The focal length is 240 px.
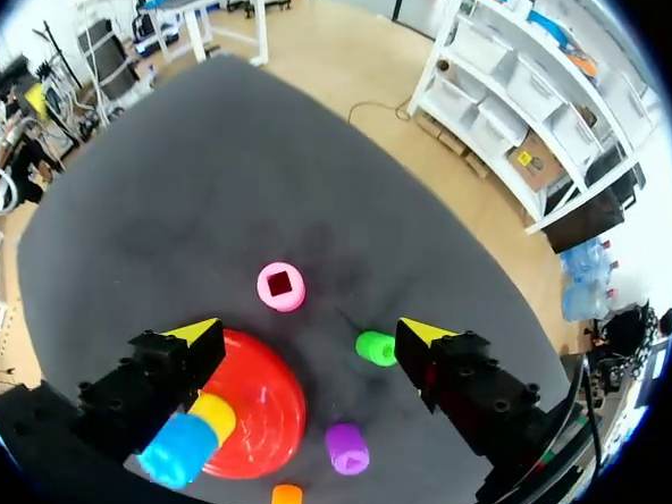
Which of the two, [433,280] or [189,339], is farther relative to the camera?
[433,280]

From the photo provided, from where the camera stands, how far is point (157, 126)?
255 mm

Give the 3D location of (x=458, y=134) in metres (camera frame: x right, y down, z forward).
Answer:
(0.709, -0.652, 1.121)

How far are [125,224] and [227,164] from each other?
156 millimetres

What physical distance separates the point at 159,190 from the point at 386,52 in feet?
7.27

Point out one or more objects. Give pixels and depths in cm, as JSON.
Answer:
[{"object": "green cylinder", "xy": [376, 346], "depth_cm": 17.4}, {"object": "pink cylinder", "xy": [280, 286], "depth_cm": 18.0}]

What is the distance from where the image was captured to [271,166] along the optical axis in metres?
0.26

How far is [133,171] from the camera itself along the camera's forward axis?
231mm

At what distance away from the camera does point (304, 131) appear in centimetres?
27.7

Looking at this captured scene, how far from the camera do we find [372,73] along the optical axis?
1392mm

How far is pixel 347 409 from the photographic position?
198 mm

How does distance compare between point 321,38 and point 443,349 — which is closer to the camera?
point 443,349

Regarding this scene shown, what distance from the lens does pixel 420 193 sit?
0.27m

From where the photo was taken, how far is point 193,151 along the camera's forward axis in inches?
9.86

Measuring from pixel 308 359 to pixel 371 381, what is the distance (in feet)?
0.22

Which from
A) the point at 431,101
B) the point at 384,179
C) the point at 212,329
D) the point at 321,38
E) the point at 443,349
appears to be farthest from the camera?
the point at 321,38

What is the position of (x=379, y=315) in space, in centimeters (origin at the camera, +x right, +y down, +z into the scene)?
(4.3, 6.2, 22.8)

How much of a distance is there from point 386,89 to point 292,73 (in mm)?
668
